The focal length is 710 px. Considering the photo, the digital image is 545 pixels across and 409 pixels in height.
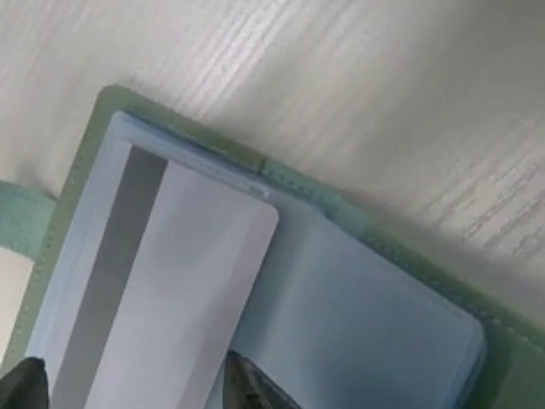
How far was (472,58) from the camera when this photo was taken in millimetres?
166

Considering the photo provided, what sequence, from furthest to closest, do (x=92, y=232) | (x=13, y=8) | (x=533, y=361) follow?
(x=13, y=8) > (x=92, y=232) > (x=533, y=361)

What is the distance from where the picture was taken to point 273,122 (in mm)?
186

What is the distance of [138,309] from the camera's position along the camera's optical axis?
0.191 metres

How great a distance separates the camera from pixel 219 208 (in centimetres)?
18.1

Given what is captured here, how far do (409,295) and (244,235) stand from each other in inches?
1.76

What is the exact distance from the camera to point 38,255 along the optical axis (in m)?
0.218

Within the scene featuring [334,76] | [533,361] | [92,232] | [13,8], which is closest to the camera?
[533,361]

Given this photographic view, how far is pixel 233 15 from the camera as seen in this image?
192 millimetres

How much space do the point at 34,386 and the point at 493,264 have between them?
10.1 centimetres

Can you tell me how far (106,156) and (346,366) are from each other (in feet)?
0.315

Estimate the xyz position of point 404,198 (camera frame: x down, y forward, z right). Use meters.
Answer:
(-0.001, 0.171, 0.030)

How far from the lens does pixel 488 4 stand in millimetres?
165

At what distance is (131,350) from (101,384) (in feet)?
0.052

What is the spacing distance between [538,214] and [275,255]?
58 mm

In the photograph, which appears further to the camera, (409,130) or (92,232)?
(92,232)

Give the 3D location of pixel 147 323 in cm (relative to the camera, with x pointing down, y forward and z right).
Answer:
(3.3, 18.9, -3.4)

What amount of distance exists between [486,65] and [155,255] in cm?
9.2

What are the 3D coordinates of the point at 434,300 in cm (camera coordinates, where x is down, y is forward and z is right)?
(2.0, 15.0, 3.3)

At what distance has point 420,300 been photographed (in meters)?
0.151

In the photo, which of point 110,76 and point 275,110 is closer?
point 275,110

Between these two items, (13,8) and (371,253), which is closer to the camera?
(371,253)

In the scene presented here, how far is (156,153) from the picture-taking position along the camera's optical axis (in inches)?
7.79
